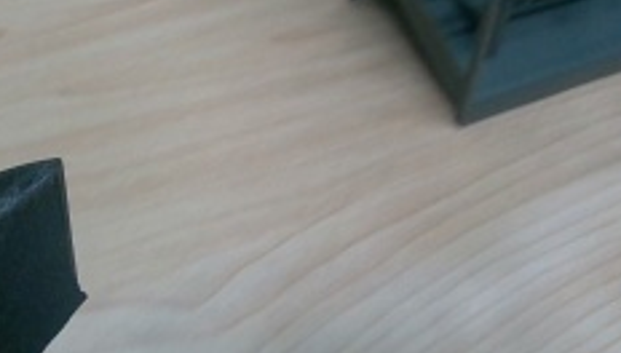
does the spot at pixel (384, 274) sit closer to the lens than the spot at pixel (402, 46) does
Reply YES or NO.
YES
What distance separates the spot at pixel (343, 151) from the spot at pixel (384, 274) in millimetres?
About 52 mm
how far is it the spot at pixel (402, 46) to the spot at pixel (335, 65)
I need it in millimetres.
About 32 mm
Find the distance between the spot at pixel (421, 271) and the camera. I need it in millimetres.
About 183 mm
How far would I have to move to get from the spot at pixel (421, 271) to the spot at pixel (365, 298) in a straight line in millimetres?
About 20 mm
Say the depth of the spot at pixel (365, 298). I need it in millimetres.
About 176 mm
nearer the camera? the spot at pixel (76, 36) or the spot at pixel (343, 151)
The spot at pixel (343, 151)
